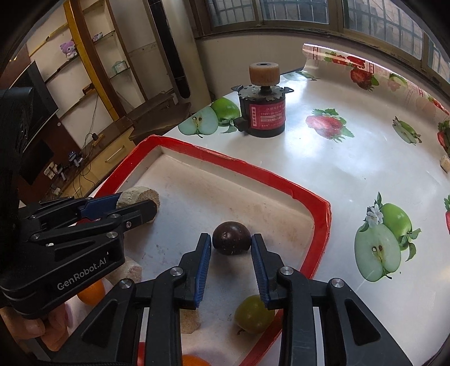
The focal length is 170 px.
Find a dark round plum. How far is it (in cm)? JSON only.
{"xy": [231, 238], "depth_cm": 11.4}
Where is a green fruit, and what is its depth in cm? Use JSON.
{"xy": [253, 313], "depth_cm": 8.7}
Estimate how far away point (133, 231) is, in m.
0.153
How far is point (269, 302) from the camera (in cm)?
6.5
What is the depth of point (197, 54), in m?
1.315
